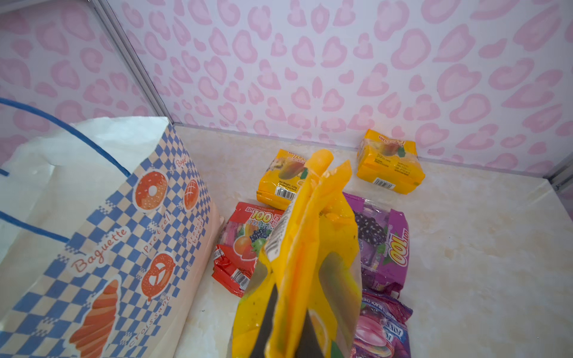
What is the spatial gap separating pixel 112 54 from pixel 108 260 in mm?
688

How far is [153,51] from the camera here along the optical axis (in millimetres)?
614

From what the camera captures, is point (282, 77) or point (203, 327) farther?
point (282, 77)

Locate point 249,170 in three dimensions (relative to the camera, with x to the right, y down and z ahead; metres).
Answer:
(-0.104, -0.026, 0.587)

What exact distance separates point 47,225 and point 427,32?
719 millimetres

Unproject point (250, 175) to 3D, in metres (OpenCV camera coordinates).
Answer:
(-0.099, -0.012, 0.574)

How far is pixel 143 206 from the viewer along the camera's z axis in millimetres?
233

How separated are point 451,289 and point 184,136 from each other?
821mm

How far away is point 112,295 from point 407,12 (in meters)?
0.61

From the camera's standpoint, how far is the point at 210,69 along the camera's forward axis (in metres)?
0.60

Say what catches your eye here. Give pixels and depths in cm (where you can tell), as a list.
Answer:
- yellow-orange pouch (309, 231)
- dark purple candy pouch (381, 328): 31.2 cm

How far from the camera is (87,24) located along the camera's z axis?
544mm

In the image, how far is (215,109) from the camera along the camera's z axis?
701 mm

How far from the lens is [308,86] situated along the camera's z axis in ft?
1.78

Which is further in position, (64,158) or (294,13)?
(294,13)

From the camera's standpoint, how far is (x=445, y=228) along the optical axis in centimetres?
42.9

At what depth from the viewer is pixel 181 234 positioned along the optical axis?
0.965 ft

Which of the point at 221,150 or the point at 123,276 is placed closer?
the point at 123,276
